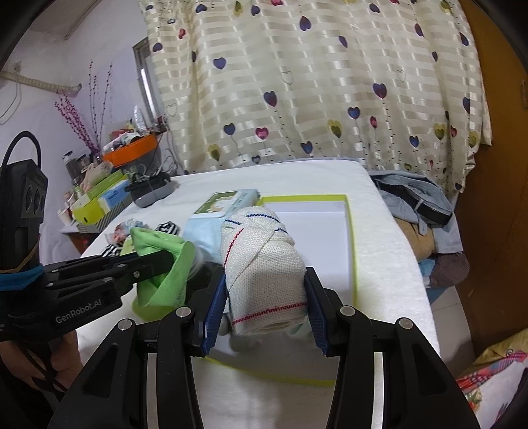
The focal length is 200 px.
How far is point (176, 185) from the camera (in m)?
0.64
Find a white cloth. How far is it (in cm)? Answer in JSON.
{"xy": [264, 267], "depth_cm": 9.9}
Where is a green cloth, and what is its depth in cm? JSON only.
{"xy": [160, 294], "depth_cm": 12.0}
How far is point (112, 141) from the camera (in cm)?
73.0
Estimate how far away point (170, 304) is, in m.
0.12
